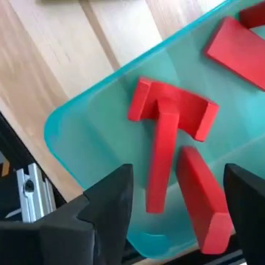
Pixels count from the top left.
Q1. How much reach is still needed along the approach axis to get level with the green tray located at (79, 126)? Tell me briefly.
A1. Looks like 9.0 centimeters.

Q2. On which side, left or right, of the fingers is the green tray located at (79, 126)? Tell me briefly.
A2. Easy: left.

